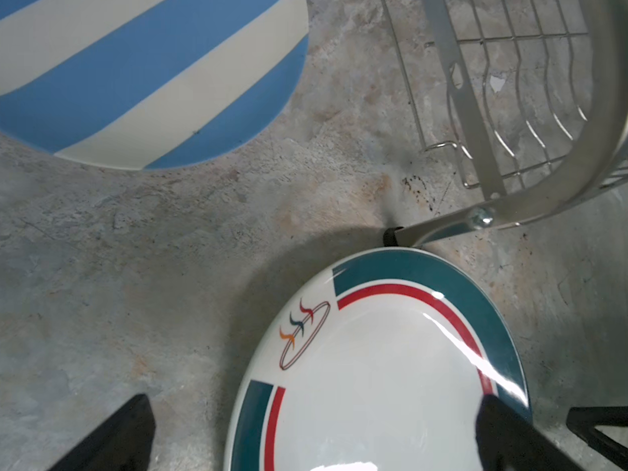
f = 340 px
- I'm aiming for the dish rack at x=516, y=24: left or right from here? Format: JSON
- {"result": "right"}
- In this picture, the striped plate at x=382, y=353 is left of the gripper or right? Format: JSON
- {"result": "right"}
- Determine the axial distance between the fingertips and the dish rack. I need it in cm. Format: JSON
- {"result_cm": 30.6}
